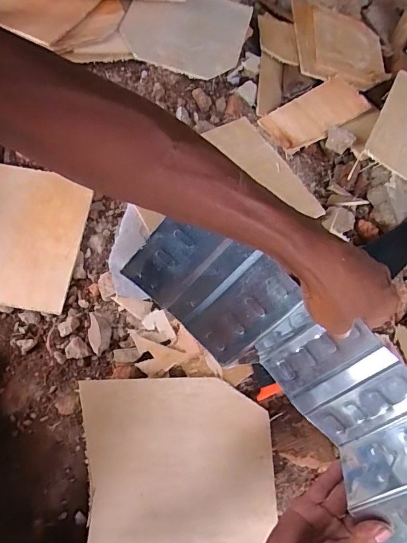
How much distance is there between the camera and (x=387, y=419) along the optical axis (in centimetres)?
39.0

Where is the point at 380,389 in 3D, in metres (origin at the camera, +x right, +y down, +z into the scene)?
(0.172, 0.114, 0.386)

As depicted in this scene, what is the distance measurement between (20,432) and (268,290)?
42.8 cm

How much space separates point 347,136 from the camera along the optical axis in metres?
0.708

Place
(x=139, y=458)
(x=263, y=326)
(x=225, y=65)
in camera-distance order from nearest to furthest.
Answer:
1. (x=263, y=326)
2. (x=139, y=458)
3. (x=225, y=65)

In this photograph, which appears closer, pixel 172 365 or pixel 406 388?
pixel 406 388

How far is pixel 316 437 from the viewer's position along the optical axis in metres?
0.526

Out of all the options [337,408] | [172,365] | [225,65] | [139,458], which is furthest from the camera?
[225,65]

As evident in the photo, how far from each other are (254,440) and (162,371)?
15.2cm

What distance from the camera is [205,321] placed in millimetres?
391

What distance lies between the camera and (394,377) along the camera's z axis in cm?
37.7

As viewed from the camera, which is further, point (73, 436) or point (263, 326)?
point (73, 436)

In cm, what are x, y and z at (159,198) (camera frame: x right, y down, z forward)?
(-2.8, -4.7, 25.5)

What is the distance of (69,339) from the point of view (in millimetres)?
598

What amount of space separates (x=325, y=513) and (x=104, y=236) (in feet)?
1.605

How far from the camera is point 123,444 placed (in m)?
0.510

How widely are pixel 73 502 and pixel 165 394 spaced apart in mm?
177

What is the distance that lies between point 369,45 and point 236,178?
2.537 feet

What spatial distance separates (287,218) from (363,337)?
17.3cm

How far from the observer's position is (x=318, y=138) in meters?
0.740

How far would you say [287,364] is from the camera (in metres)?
0.423

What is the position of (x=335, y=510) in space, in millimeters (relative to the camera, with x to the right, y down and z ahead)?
(133, 241, 401)
